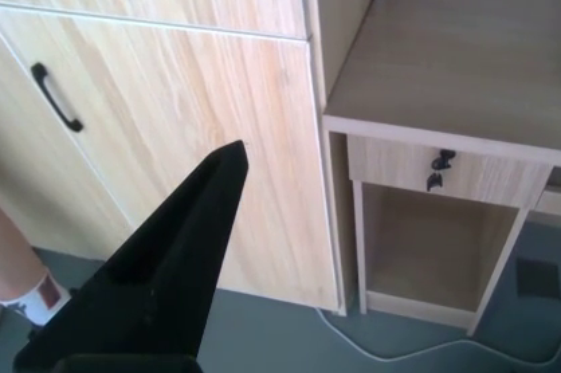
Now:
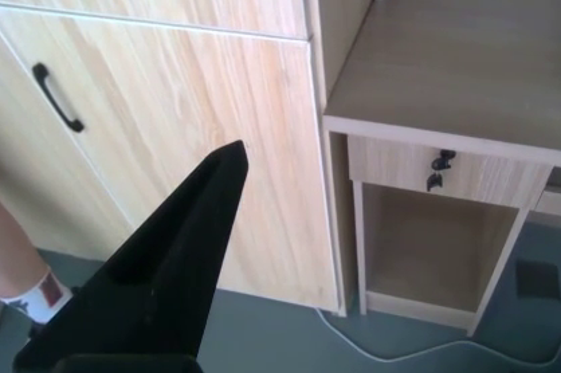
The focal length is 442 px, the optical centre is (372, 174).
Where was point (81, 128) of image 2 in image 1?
[80, 128]
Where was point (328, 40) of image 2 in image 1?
[327, 40]
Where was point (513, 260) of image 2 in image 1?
[513, 260]
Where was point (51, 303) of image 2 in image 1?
[49, 305]
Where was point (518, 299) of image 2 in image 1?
[518, 299]
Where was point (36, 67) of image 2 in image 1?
[35, 67]
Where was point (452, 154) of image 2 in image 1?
[453, 154]
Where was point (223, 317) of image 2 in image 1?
[224, 316]
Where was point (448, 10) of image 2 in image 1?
[448, 9]
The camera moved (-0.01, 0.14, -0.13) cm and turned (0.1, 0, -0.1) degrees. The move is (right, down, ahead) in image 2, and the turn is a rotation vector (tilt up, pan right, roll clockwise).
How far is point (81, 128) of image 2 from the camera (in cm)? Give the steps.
Same point in image 1: (80, 128)
Lens distortion: small
Without the rotation = (80, 128) rotated by (-0.1, 0, 0.1) degrees = (80, 128)
Parallax in x = 80 - 81 = -1 px, too small to triangulate
Depth ≈ 64.9 cm
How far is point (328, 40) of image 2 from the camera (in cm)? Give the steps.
Same point in image 1: (327, 40)
Lens distortion: small
Without the rotation = (327, 40) rotated by (-0.1, 0, 0.1) degrees = (327, 41)
Parallax in x = 327 - 328 = -1 px, too small to triangulate
Depth ≈ 52.4 cm
